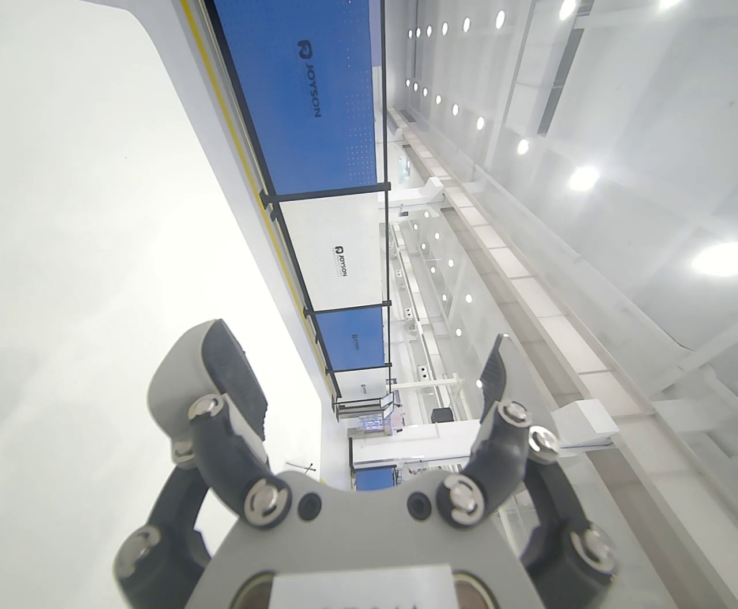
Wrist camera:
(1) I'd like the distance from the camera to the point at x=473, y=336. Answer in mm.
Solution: ~4825 mm.
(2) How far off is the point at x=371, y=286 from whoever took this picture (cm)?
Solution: ~279.3 cm.
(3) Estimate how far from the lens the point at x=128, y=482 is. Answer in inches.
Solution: ~8.6 in.
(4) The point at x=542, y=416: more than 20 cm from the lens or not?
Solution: No.
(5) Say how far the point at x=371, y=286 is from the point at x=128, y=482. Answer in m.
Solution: ~2.642 m.
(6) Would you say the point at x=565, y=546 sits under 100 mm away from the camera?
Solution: Yes.
